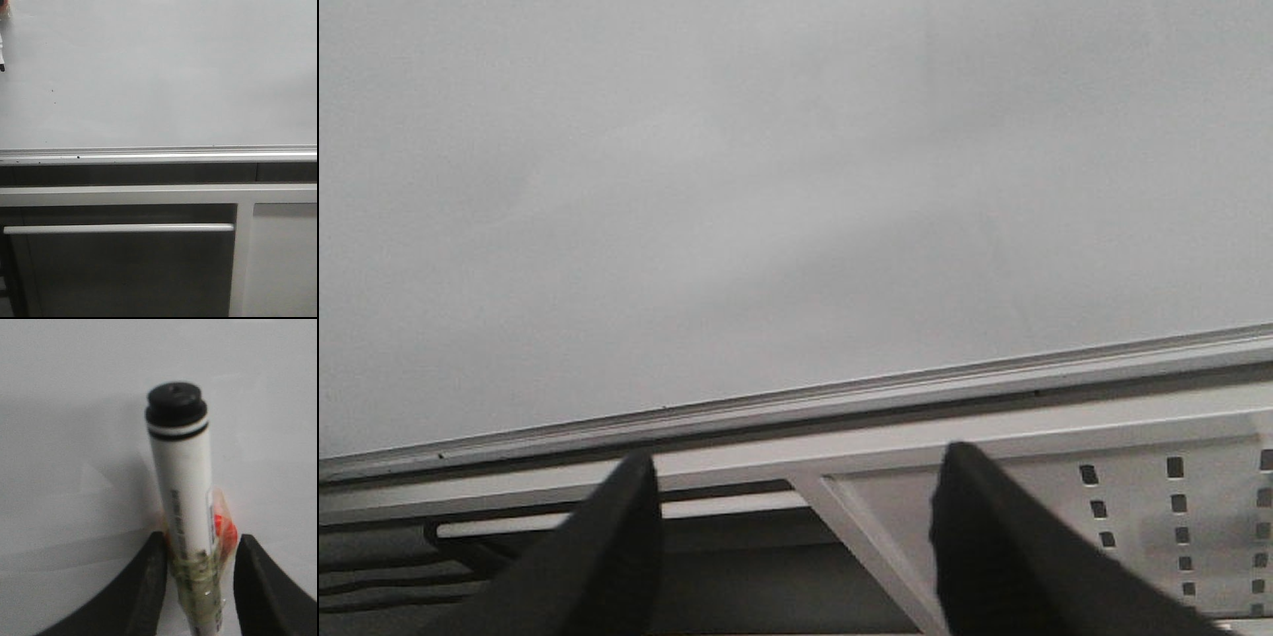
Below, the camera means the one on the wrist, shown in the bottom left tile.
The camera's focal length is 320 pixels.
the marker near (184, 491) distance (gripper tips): 1.5 in
